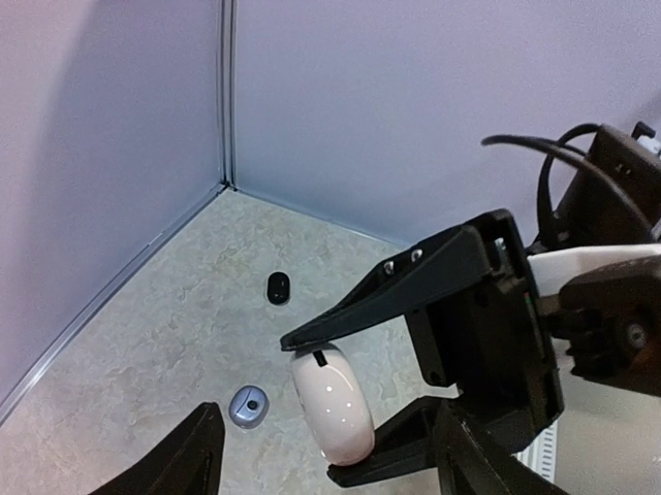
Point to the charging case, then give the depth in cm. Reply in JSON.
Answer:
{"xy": [333, 405], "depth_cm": 10.8}

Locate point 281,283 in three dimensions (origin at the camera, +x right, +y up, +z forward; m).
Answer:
(-0.082, -0.071, 0.618)

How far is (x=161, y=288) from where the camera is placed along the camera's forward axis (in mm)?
599

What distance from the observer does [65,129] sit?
40.0 cm

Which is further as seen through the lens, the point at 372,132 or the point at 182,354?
the point at 372,132

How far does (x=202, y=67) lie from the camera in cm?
64.8

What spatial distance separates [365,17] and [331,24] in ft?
0.23

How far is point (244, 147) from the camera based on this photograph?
84.5 centimetres

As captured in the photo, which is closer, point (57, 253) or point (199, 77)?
point (57, 253)

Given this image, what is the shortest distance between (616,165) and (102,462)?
612mm

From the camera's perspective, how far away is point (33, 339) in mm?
431

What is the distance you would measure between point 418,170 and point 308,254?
287 millimetres

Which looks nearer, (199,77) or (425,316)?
(425,316)

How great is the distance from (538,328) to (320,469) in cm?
40.6

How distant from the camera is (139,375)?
1.534 feet

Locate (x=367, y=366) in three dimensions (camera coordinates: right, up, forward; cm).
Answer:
(6.4, -19.9, 54.1)

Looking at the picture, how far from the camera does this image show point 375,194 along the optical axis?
2.568 feet

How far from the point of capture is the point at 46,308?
1.485ft
